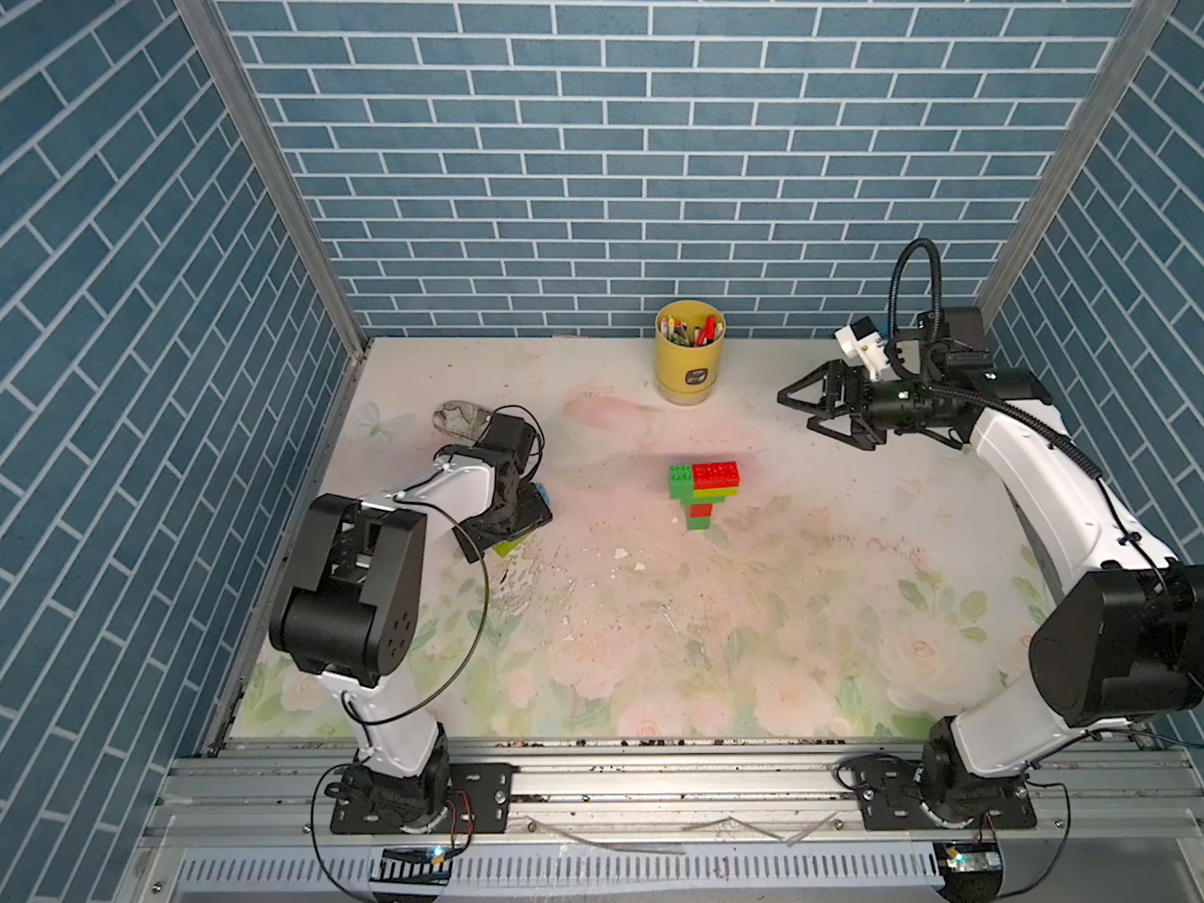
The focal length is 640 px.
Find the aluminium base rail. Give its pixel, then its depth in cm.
(206, 796), 76.5 cm
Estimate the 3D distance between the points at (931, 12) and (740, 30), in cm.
24.5
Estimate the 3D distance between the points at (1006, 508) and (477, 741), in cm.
85.3
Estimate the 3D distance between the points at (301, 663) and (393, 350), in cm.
81.1
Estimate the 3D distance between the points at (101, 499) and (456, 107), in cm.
65.3
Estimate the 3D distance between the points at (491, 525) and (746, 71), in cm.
70.0
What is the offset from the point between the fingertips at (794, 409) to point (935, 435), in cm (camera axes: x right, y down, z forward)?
12.0, 2.6, -12.5
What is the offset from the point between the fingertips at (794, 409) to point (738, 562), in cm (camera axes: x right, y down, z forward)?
-4.9, 23.0, 14.1
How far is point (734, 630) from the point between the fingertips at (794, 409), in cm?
32.2
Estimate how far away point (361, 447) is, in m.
1.092
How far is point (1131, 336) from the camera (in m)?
0.866
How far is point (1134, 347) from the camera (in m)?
0.856
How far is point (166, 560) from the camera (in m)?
0.764
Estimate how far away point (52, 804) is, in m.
0.615
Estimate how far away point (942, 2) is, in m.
0.819
